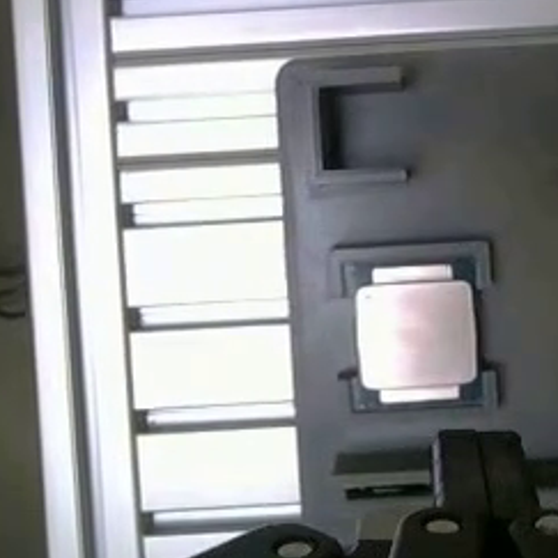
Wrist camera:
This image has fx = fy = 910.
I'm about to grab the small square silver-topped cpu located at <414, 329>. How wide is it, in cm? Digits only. 4.1
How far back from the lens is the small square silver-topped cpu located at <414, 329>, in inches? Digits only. 12.5
